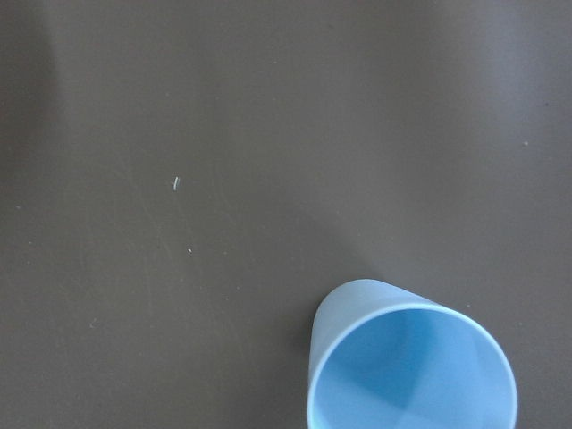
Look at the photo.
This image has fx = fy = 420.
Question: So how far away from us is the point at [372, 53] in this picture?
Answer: 22.2 centimetres

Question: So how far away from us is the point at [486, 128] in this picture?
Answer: 22.5 centimetres

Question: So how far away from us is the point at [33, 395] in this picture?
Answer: 23.1 centimetres

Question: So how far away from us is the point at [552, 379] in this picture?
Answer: 23.6 centimetres

